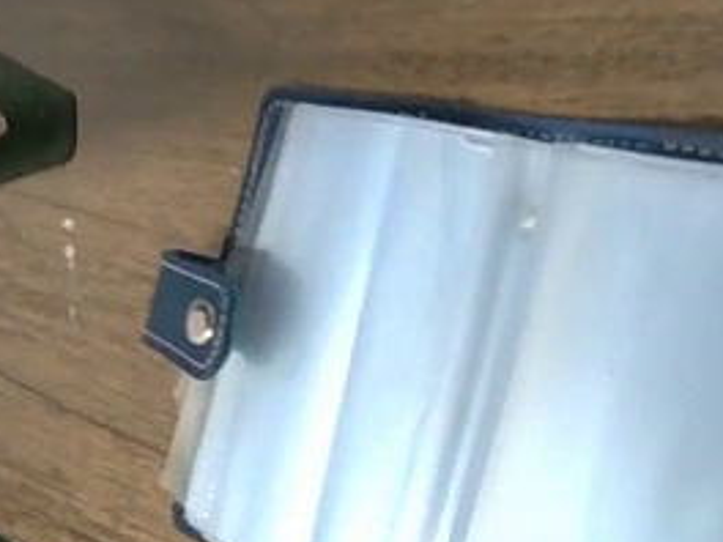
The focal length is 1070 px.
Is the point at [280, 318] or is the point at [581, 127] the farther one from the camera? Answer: The point at [280, 318]
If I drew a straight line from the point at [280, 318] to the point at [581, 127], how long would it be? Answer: Approximately 7.4 cm
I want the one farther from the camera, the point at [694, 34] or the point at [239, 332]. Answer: The point at [239, 332]
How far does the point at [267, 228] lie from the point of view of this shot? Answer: Approximately 23.0 cm
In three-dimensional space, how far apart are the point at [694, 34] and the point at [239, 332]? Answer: Approximately 11.0 cm
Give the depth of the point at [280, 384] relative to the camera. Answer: Approximately 21.9 cm
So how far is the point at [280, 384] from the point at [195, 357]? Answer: Approximately 1.8 cm
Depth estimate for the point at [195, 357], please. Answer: Approximately 21.8 cm
